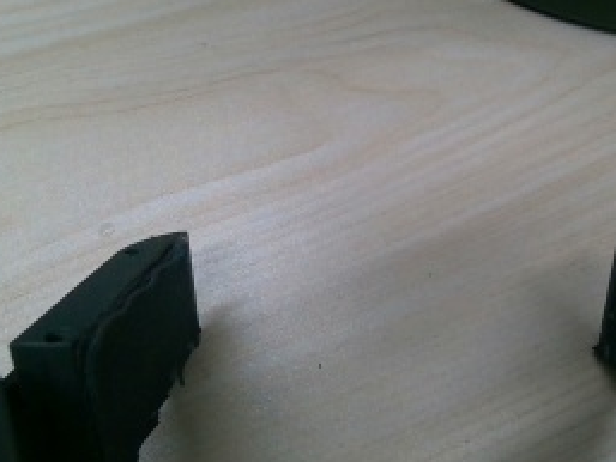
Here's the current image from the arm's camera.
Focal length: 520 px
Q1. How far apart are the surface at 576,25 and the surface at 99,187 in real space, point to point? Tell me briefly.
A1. Looks like 15cm.

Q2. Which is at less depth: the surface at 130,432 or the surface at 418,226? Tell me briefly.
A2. I'd say the surface at 130,432.

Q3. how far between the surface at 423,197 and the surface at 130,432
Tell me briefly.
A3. About 9cm apart.

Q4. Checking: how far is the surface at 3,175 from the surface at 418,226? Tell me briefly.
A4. Approximately 11cm.

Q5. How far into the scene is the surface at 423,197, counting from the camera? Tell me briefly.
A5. 13cm.

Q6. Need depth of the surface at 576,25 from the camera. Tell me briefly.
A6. Estimated at 15cm.

